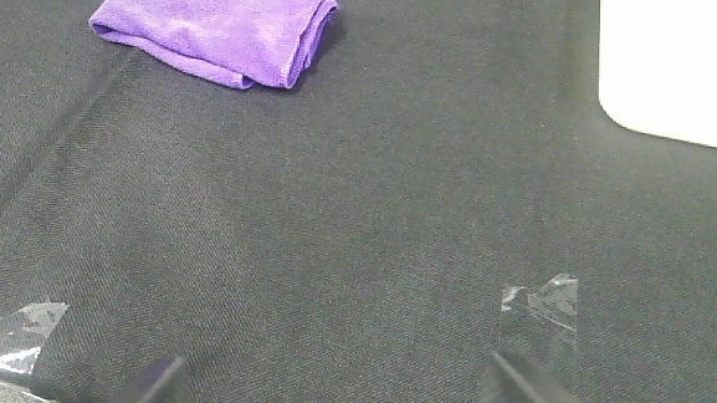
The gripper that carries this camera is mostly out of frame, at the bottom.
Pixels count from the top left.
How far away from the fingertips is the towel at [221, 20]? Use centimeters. 44.1 cm
